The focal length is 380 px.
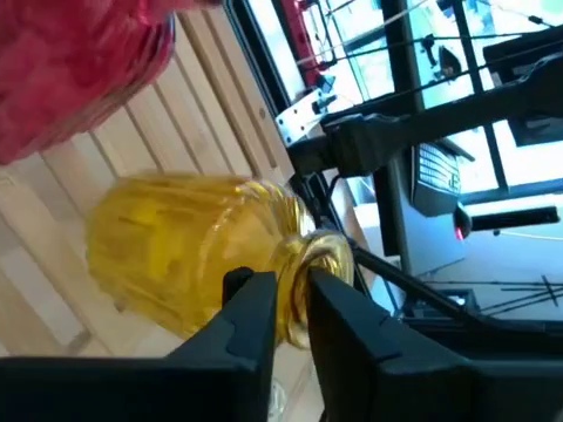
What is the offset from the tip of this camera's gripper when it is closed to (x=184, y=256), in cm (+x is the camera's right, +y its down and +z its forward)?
(-3.4, -0.5, 1.5)

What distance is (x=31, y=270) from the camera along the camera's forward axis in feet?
0.47

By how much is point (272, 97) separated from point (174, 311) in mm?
540

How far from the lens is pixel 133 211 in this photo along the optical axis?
5.88 inches

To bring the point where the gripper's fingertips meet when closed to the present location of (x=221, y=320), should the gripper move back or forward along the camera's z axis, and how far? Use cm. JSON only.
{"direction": "back", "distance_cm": 4.1}

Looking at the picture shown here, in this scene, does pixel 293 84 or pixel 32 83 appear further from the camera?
pixel 293 84

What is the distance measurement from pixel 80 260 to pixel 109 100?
74 millimetres

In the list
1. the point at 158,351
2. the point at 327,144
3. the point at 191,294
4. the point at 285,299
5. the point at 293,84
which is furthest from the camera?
the point at 293,84

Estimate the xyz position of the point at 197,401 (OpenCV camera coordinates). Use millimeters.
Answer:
(-8, 18, 35)

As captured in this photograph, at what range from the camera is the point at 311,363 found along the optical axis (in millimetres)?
600

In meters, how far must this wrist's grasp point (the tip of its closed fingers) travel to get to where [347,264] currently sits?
0.02

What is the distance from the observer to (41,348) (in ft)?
0.46

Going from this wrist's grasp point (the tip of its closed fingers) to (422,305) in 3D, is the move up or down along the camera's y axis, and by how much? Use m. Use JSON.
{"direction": "down", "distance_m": 0.152}

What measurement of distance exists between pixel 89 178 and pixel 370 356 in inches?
6.00

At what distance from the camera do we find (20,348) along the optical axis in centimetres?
13.5

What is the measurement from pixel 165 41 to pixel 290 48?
622 millimetres

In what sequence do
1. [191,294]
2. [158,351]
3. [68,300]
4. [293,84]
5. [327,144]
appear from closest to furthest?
[191,294] → [68,300] → [158,351] → [327,144] → [293,84]

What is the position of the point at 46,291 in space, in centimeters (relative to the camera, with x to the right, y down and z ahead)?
(-9.5, 3.3, 14.6)

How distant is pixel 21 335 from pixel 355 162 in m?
0.48

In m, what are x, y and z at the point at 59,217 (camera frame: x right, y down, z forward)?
(-0.095, 0.003, 0.154)

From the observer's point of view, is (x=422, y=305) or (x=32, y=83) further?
(x=422, y=305)

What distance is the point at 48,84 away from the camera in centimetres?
11.3

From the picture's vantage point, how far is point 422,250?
922mm

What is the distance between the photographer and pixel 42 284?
14.5 cm

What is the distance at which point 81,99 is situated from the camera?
113mm

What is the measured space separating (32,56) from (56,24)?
16 millimetres

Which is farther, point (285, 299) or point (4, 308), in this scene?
point (4, 308)
